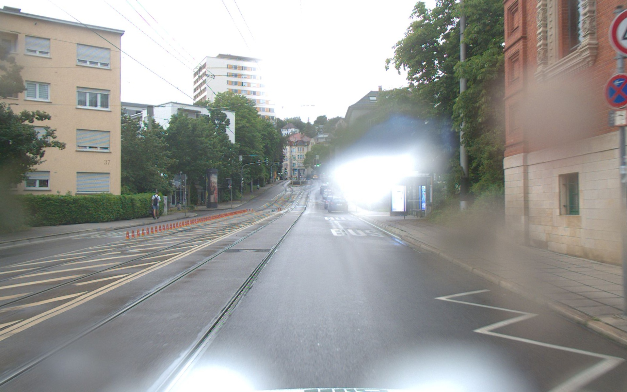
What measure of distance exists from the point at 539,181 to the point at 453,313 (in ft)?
29.1

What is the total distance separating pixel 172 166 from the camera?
191ft

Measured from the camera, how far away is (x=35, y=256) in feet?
47.9

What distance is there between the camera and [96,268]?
11.7 meters

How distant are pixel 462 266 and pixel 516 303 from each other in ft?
13.9

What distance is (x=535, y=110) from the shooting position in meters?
15.0

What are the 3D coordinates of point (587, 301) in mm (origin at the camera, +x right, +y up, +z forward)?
(3838, -1470, 7522)

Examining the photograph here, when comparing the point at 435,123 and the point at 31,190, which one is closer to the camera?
the point at 435,123

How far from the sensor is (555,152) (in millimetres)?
13654

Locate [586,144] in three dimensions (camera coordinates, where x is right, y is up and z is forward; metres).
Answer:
(6.10, 1.06, 12.00)

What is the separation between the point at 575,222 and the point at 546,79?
12.5 ft

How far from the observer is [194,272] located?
1074cm

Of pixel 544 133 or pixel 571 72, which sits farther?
pixel 544 133

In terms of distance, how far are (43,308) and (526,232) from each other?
41.6 ft

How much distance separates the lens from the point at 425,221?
28.3 metres

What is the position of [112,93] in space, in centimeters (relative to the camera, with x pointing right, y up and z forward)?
(-1441, 661, 3684)

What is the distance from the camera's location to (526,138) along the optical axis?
15.4 meters

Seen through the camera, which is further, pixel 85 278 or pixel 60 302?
pixel 85 278

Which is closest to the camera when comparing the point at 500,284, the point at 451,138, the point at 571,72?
the point at 500,284

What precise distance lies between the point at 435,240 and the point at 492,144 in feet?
20.3

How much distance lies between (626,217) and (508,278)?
284cm

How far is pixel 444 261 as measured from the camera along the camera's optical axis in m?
13.0

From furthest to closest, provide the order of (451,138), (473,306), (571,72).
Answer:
(451,138), (571,72), (473,306)
